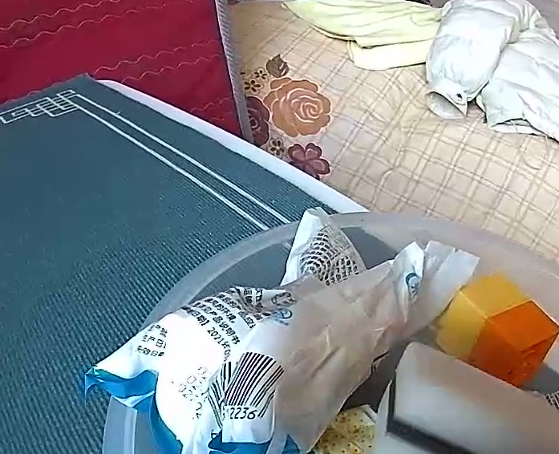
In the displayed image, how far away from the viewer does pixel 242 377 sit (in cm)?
10.9

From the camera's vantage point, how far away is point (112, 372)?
12.1cm

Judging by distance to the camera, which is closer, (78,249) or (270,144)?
(78,249)

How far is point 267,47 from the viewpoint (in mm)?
984

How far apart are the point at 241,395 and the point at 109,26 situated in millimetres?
647

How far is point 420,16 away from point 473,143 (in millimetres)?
337

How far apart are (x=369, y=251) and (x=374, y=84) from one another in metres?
0.781

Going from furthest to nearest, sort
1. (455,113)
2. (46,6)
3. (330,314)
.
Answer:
1. (455,113)
2. (46,6)
3. (330,314)

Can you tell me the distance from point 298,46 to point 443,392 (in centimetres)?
95.4

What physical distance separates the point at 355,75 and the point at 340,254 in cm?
84.3

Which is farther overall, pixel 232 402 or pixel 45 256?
pixel 45 256

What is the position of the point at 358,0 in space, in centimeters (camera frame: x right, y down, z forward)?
(17.1, -52.4, 103.3)

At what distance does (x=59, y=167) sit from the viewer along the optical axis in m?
0.344

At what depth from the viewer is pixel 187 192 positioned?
12.26 inches

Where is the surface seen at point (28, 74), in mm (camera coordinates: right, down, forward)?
(-301, -214, 553)

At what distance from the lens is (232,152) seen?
362mm

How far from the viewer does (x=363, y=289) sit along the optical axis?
0.153 m

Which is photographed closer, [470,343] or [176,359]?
[176,359]

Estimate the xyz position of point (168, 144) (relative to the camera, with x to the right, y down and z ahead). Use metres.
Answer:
(-0.082, -0.066, 0.371)

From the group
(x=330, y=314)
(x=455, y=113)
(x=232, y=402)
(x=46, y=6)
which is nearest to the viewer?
(x=232, y=402)

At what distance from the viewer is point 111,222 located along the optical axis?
281mm

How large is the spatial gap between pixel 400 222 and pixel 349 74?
30.71 inches

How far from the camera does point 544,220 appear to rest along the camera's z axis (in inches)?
31.14
